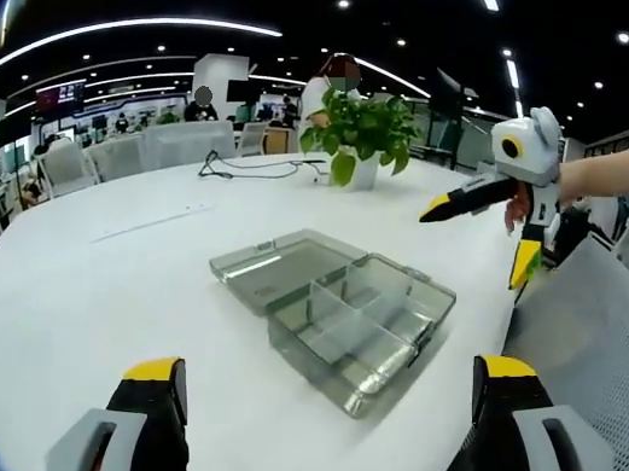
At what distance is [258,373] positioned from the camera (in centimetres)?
18.7

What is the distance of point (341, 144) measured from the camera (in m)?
0.667

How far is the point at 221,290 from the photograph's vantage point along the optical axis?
28.2cm

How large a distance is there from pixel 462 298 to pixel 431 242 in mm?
176

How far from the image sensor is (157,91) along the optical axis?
13.663 feet

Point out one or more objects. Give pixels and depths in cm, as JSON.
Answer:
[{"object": "box", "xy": [339, 304], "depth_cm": 20.9}]

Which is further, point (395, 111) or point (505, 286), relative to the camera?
point (395, 111)

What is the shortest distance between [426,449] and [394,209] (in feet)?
1.808

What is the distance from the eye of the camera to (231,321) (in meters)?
0.239

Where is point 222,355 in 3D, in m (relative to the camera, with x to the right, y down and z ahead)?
(-0.083, 0.106, 0.199)

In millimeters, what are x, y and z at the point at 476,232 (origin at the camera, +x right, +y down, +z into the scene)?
(397, -12, 537)

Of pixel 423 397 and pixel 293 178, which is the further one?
pixel 293 178

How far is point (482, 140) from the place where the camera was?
3948 millimetres

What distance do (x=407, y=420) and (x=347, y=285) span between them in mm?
160

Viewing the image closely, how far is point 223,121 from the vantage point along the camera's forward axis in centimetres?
113.2

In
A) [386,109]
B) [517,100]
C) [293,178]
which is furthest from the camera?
[517,100]

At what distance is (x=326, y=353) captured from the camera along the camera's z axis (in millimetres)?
213

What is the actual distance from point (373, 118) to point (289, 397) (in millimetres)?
655
